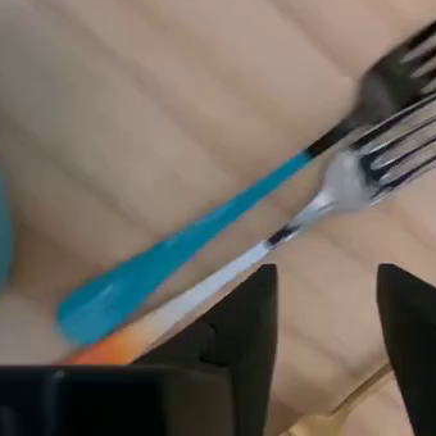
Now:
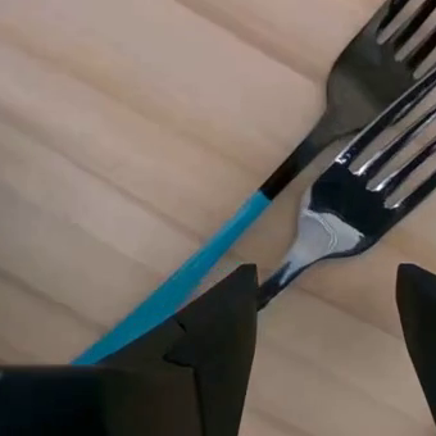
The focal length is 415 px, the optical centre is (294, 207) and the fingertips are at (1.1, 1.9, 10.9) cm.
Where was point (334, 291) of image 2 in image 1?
[336, 235]
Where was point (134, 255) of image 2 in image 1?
[194, 181]
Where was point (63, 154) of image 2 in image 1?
[144, 91]
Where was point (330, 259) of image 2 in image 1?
[338, 213]
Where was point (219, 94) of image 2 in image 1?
[279, 76]
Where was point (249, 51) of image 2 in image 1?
[307, 48]
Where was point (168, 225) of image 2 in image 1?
[222, 167]
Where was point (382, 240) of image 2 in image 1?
[376, 204]
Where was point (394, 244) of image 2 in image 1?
[383, 208]
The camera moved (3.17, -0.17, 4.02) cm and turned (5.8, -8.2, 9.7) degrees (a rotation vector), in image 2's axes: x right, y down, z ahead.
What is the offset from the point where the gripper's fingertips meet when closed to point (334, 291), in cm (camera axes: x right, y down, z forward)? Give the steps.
Same point in image 1: (336, 235)
Lens distortion: small
Corrected for the turn = (336, 235) rotated by (-5.8, 8.2, -9.7) degrees = (406, 266)
Shift in x = 406 - 334 = 72 px
Pixels from centre = 406 - 294 = 112 px
Depth = (focal length · move right - pixels from centre · move ahead) / shift = (415 · 3.17 - 112 · 4.02) / 72 = (1315.55 - 450.24) / 72 = 865.31 / 72 = 12.0 cm
Right of the camera = (x - centre x) · depth / focal length = (334 - 294) · 12.0 / 415 = 1.2 cm
Down from the camera = (y - centre y) · depth / focal length = (291 - 207) · 12.0 / 415 = 2.4 cm
From the fingertips = (right, down, depth) - fingertips = (1.2, 2.4, 12.0) - (1.1, 1.9, 10.9) = (0.1, 0.5, 1.1) cm
Would closing now pinch that exact spot? maybe
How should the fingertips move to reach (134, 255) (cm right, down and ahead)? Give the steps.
Same point in image 1: (194, 181)
Lens distortion: small
Corrected for the turn = (194, 181) rotated by (-5.8, 8.2, -9.7) degrees = (256, 235)
Shift in x = 256 - 134 = 122 px
Pixels from centre = 256 - 294 = -38 px
Depth = (focal length · move right - pixels from centre · move ahead) / shift = (415 · 3.17 - (-38) · 4.02) / 122 = (1315.55 - (-152.76)) / 122 = 1468.31 / 122 = 12.0 cm
Right of the camera = (x - centre x) · depth / focal length = (134 - 294) · 12.0 / 415 = -4.6 cm
Down from the camera = (y - centre y) · depth / focal length = (255 - 207) · 12.0 / 415 = 1.4 cm
From the fingertips = (right, down, depth) - fingertips = (-4.6, 1.4, 12.0) - (1.1, 1.9, 10.9) = (-5.7, -0.5, 1.1) cm
Would closing now pinch that exact spot? no
